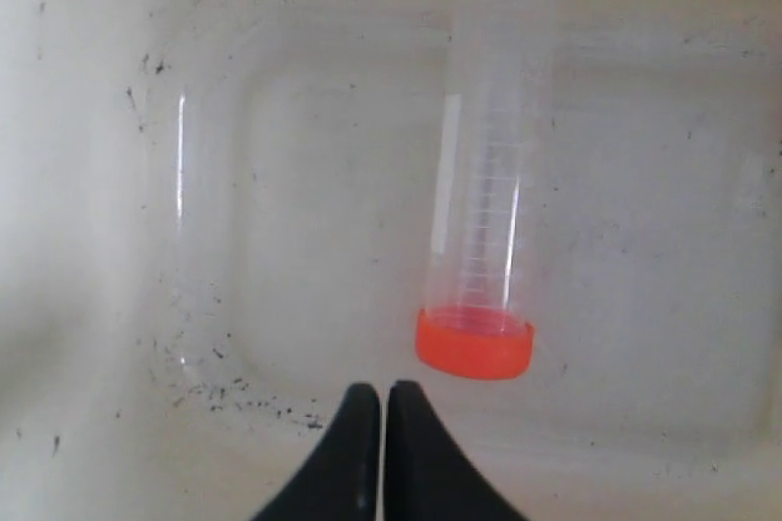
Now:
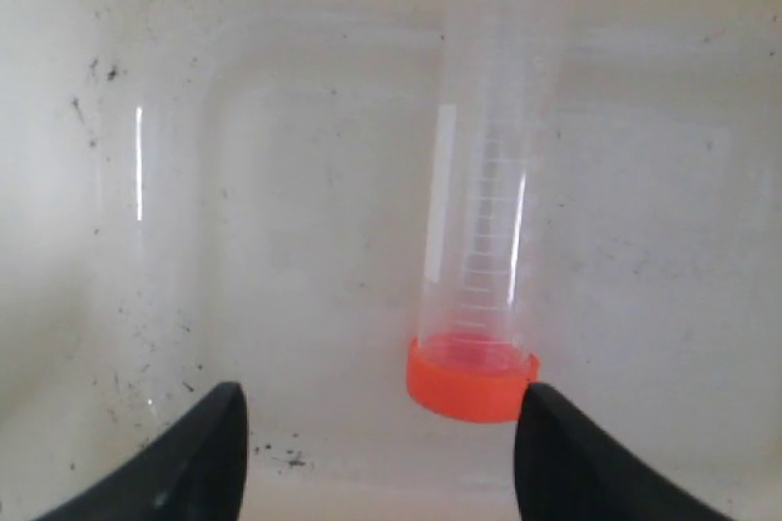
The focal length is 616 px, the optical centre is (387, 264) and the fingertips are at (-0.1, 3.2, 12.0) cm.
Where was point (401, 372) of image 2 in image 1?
[410, 336]
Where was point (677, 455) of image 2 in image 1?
[663, 421]
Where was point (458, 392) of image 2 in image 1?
[459, 347]
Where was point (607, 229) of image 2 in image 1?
[597, 210]
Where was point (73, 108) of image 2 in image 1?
[126, 97]
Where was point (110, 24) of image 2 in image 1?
[161, 24]
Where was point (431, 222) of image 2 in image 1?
[437, 200]
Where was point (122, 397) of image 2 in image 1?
[159, 360]
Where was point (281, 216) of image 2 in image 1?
[304, 197]
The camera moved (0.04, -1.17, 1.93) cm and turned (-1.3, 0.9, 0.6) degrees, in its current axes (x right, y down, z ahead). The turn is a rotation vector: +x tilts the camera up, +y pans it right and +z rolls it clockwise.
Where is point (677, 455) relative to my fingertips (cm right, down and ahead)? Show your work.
In image 1: (663, 421)
Lens distortion: small
Corrected for the turn = (663, 421) rotated by (1.3, -0.9, -0.6) degrees = (652, 402)
Parallax in y = 402 - 455 = -53 px
Pixels from centre = 402 - 264 = 138 px
Depth = (focal length × move down - pixels from centre × move ahead) / parallax = (616 × (-1.17) - 138 × 1.93) / (-53) = (-720.72 - 266.34) / (-53) = -987.06 / (-53) = 18.6 cm
Right of the camera ≈ 8.6 cm
Down from the camera ≈ 5.7 cm
Offset = (right, down, depth) - fingertips = (8.6, 5.7, 18.6) - (-0.1, 3.2, 12.0) = (8.7, 2.5, 6.6) cm
Between the fingers? no
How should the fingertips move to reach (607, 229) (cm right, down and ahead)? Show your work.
In image 1: (597, 210)
Lens distortion: small
Corrected for the turn = (597, 210) rotated by (1.3, -0.9, -0.6) degrees = (586, 194)
Parallax in y = 194 - 229 = -35 px
Pixels from centre = 194 - 264 = -70 px
Depth = (focal length × move down - pixels from centre × move ahead) / parallax = (616 × (-1.17) - (-70) × 1.93) / (-35) = (-720.72 - (-135.1)) / (-35) = -585.62 / (-35) = 16.7 cm
Right of the camera = (x - centre x) × depth / focal length = (607 - 387) × 16.7 / 616 = 6.0 cm
Down from the camera = (y - centre y) × depth / focal length = (229 - 264) × 16.7 / 616 = -0.9 cm
Offset = (right, down, depth) - fingertips = (6.0, -0.9, 16.7) - (-0.1, 3.2, 12.0) = (6.1, -4.1, 4.7) cm
Between the fingers? no
